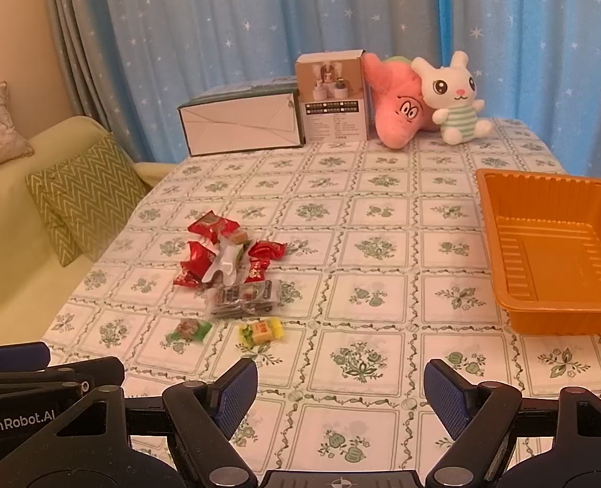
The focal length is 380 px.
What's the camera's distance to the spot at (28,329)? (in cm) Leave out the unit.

98.3

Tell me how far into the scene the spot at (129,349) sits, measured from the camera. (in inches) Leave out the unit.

15.8

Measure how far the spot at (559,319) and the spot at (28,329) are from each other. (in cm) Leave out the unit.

132.5

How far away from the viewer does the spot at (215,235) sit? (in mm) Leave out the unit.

535

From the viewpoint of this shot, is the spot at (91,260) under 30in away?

No.

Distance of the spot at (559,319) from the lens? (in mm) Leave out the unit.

287

